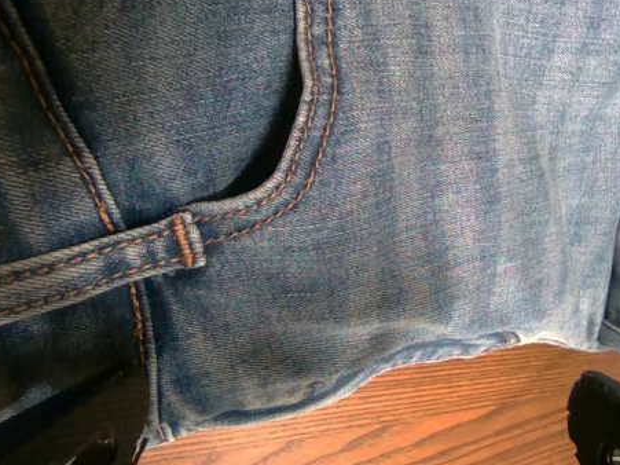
Prompt: Please determine whether the surface at (289, 229) is closer to the camera than the surface at (429, 292). Yes or no?
Response: yes

Prompt: Please determine whether the jeans at (402, 187) is closer to the camera than the surface at (6, 76). Yes or no?
Response: no

Prompt: Please determine whether the surface at (547, 270) is closer to the camera than the surface at (270, 200). Yes or no?
Response: no

